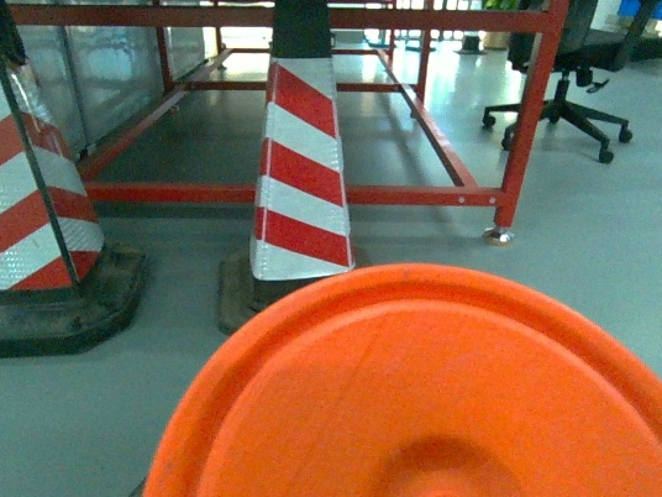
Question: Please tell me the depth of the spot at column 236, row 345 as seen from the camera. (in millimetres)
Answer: 93

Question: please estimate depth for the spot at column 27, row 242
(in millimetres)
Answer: 905

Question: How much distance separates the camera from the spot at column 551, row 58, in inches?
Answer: 44.6

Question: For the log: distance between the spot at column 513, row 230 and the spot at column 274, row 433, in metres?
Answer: 1.455

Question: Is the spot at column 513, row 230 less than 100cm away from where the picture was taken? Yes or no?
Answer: no

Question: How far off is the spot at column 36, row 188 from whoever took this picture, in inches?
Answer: 34.3

